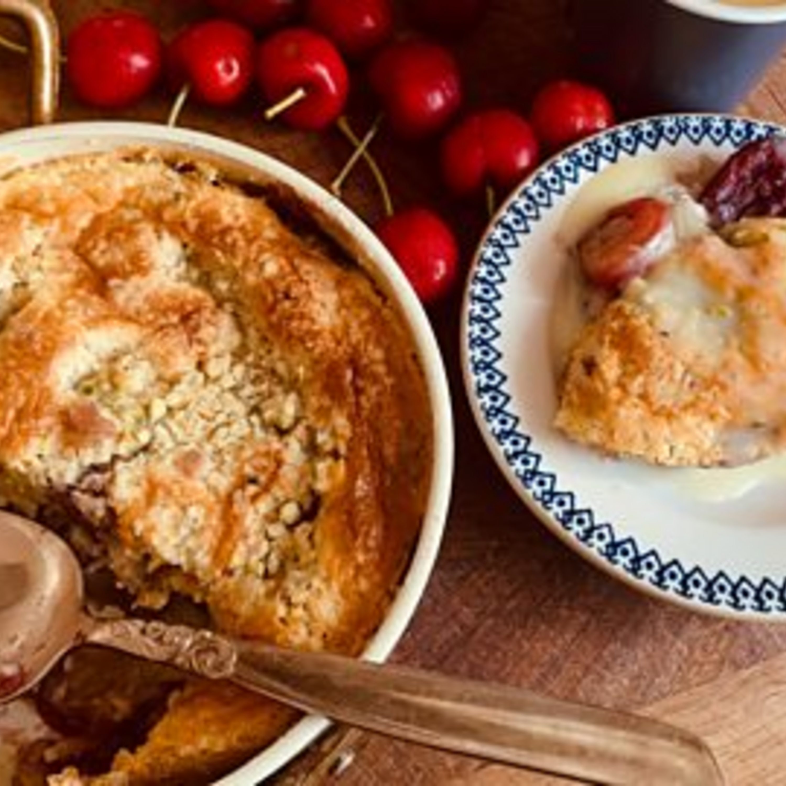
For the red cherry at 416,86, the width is 2.5 centimetres.
